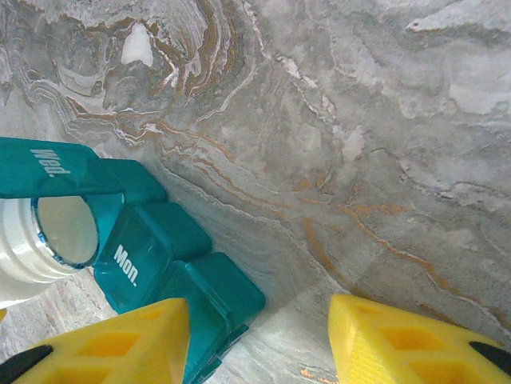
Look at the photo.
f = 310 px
Q1. Would you say the teal container strip at (172, 276) is less than 17 mm from the gripper's fingertips? Return a boolean.
A1. False

